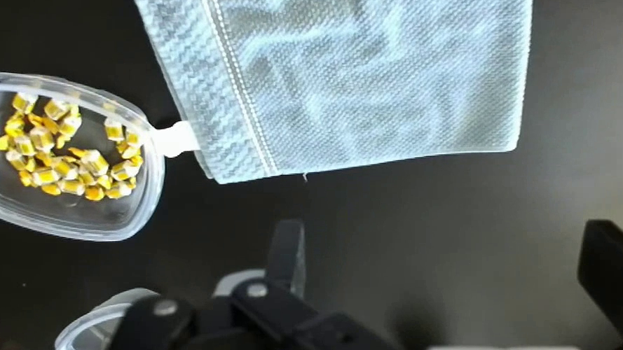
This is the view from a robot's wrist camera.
Q: how far away is the white tag seen at x=176, y=140 from the camera in this shot
Report lengths in centimeters. Use a full sentence.
A: The white tag seen at x=176, y=140 is at a depth of 53.4 cm.
Q: Which has the larger distance to the camera, the spot at pixel x=443, y=302 or the lunchbox seen at x=57, y=222? Use a full sentence.
A: Comparing how far the spot at pixel x=443, y=302 and the lunchbox seen at x=57, y=222 are from the camera, the farther is the spot at pixel x=443, y=302.
Q: I need the actual distance from the lunchbox seen at x=57, y=222 to the spot at pixel x=596, y=257, not the on-screen one. Report lengths in centimeters. Use a full sentence.
A: distance from the lunchbox seen at x=57, y=222 to the spot at pixel x=596, y=257 is roughly 52.4 cm
Q: Ranking the spot at pixel x=246, y=48 and the spot at pixel x=502, y=215 by distance from the camera, which comes out farther? Use a full sentence.
A: As for the spot at pixel x=246, y=48 and the spot at pixel x=502, y=215, the farther away is the spot at pixel x=502, y=215.
Q: How far away from the viewer does the spot at pixel x=271, y=211 sit (centimeters)? Use a full sentence.
A: The camera is separated from the spot at pixel x=271, y=211 by 59.8 cm.
Q: the depth at the spot at pixel x=579, y=155 (centimeters)? Use a full sentence.
A: In camera coordinates, the spot at pixel x=579, y=155 has a depth of 55.0 cm.
